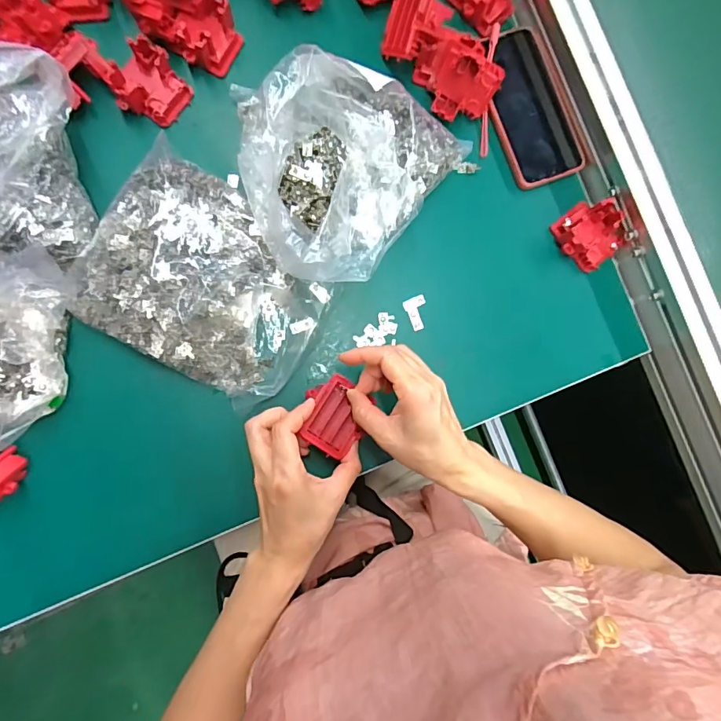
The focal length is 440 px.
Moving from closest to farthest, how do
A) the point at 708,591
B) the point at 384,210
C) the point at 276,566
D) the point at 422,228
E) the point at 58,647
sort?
the point at 708,591 < the point at 276,566 < the point at 384,210 < the point at 422,228 < the point at 58,647

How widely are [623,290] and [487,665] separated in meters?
0.407

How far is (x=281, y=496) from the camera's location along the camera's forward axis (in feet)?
1.159

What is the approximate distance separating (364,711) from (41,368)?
1.216 ft

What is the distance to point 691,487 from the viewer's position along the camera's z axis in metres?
0.508

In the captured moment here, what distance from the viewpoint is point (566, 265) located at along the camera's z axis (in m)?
0.476

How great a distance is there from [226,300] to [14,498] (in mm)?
259

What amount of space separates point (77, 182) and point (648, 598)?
0.535m

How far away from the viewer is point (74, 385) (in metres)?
0.411

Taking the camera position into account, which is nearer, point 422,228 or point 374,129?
point 374,129

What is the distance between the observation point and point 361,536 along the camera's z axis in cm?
45.5

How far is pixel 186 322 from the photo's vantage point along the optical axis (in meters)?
0.403

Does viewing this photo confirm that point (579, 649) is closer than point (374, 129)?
Yes

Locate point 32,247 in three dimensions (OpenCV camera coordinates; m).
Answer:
(-0.271, -0.093, 0.367)

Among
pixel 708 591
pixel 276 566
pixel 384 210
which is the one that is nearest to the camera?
pixel 708 591

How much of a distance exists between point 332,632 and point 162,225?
0.345 metres

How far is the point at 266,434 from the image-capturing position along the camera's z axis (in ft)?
1.206

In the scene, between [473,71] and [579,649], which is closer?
[579,649]

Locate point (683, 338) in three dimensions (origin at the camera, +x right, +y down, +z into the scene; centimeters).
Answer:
(32.5, -2.2, 44.6)

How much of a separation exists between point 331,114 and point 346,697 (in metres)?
0.447

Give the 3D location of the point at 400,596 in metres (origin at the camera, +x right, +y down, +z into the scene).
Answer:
(0.028, 0.165, 0.310)

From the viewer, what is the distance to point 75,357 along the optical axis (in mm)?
414

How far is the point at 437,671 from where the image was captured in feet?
0.771
